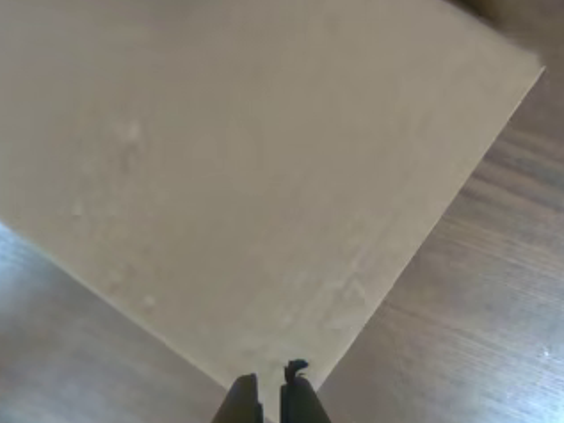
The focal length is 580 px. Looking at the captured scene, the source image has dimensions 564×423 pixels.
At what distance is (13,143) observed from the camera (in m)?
0.193

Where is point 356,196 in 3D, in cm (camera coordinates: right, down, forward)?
(2.3, -0.5, 17.8)

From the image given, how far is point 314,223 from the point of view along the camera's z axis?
0.183m

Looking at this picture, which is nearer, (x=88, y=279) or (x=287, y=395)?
(x=287, y=395)

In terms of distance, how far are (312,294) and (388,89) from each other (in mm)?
69

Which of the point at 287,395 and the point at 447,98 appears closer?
the point at 287,395

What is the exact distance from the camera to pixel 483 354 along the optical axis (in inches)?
11.40

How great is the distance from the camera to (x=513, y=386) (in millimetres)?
290

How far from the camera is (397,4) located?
0.163m

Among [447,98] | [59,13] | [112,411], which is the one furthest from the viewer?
[112,411]

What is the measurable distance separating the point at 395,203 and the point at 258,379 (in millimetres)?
77

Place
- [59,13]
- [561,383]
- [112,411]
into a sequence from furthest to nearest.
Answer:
[112,411]
[561,383]
[59,13]

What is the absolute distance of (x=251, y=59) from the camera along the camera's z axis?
175 mm

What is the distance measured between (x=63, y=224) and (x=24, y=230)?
0.014 m

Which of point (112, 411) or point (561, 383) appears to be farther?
point (112, 411)

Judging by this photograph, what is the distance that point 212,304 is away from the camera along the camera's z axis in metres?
0.197

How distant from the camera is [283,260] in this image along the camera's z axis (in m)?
0.189

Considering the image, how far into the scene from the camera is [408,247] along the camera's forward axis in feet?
0.585

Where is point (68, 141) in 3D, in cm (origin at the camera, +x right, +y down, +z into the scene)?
(-7.1, -2.4, 19.1)

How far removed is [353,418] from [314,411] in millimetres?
257

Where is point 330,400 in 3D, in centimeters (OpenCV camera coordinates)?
(2.6, 10.4, 32.0)

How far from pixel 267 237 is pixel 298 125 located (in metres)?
0.038

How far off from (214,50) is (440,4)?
6.8 cm
